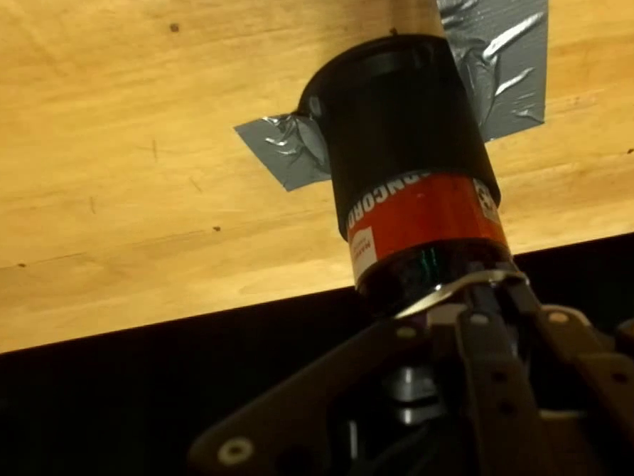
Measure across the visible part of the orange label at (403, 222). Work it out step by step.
Actual size ≈ 6.5 cm
Endpoints: (347, 236), (493, 202)
Size in pixels = √((493 − 347)² + (236 − 202)²) = 150 px
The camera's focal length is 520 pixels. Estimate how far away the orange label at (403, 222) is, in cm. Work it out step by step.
Distance from the camera = focal length × actual size ÷ size in pixels = 520 × 6.5 ÷ 150 = 22.5 cm
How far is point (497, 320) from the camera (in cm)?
12.7
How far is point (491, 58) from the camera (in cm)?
26.1
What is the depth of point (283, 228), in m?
0.382
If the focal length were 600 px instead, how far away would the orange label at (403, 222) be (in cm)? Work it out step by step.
Distance from the camera = focal length × actual size ÷ size in pixels = 600 × 6.5 ÷ 150 = 26.0 cm
